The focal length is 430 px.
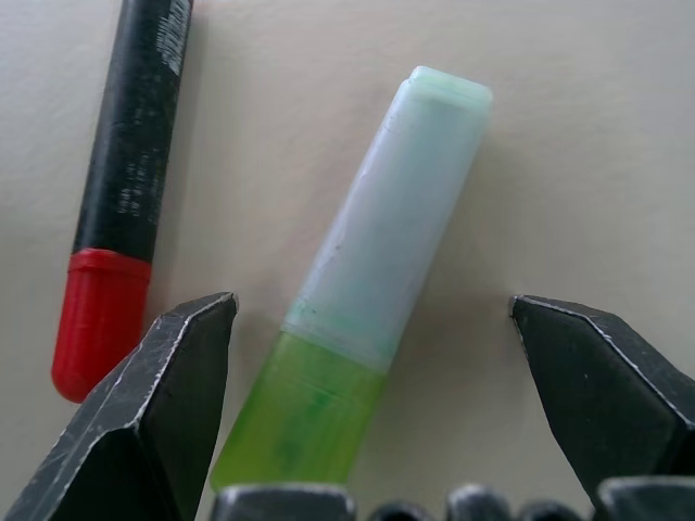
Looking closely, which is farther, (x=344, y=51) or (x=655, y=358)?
(x=344, y=51)

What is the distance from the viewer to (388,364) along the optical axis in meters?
0.096

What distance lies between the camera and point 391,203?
0.326 ft

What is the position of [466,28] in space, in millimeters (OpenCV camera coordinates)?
(37, -70, 128)

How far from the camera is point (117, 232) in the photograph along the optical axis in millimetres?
102

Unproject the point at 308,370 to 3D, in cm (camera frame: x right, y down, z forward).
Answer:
(-0.7, 2.4, 9.3)

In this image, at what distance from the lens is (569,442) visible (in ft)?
0.256

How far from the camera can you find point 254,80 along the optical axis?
124 mm

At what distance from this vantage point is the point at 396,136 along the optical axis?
103 millimetres

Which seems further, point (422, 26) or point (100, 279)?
point (422, 26)

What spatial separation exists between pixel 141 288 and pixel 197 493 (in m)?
0.054

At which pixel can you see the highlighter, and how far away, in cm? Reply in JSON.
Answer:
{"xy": [365, 293], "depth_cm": 9.6}

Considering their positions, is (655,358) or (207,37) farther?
(207,37)

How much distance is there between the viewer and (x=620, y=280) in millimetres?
110

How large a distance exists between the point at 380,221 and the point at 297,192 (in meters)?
0.030

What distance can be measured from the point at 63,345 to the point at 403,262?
7.9 centimetres

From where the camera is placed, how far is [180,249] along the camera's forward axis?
4.42 inches

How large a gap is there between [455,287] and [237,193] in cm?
6.3
